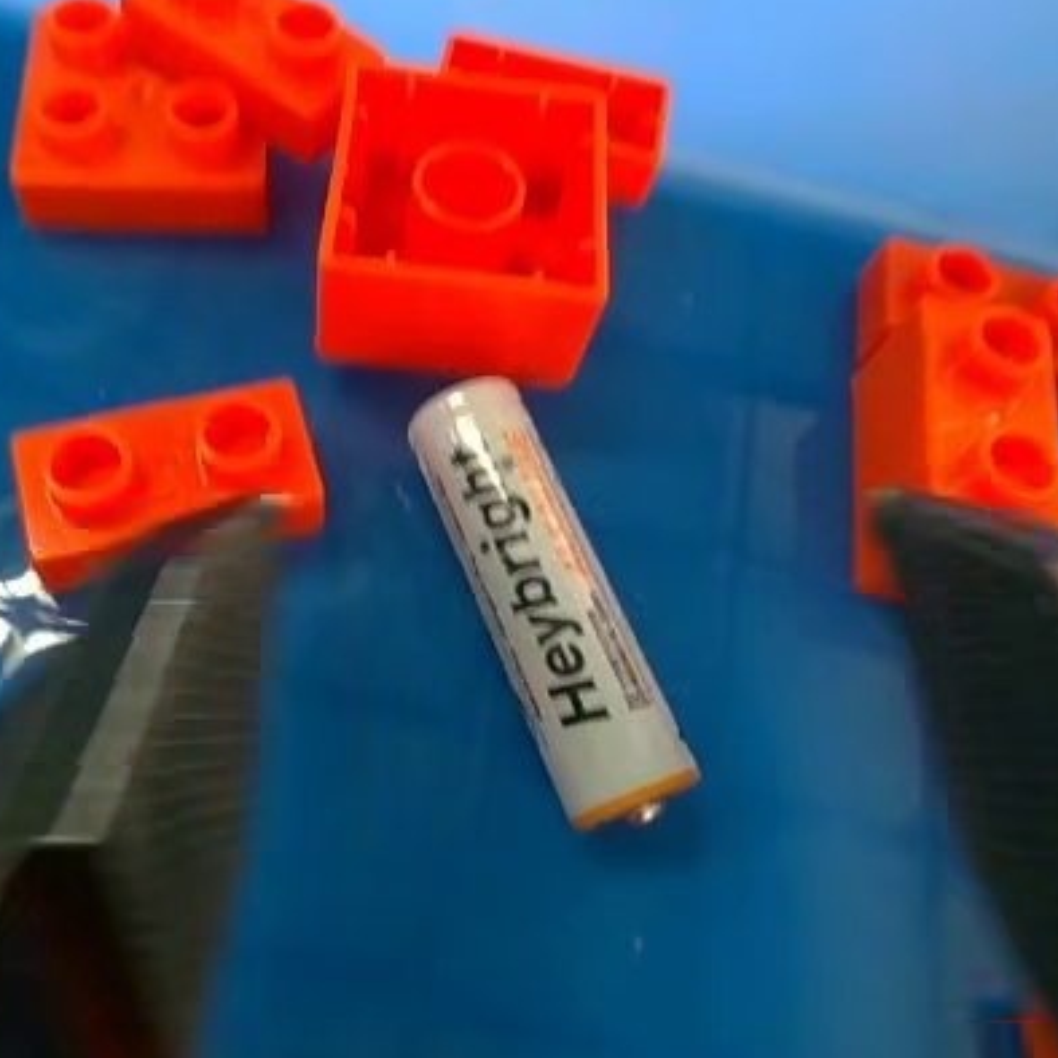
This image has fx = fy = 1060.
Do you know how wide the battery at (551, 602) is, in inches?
0.6 in or so.
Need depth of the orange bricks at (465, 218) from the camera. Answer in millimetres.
Close to 138 mm.
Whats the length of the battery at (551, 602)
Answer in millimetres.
It measures roughly 55 mm.
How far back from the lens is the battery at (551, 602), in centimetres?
The depth is 12.4 cm.
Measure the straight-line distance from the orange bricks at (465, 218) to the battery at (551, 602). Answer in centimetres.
approx 5.1 cm
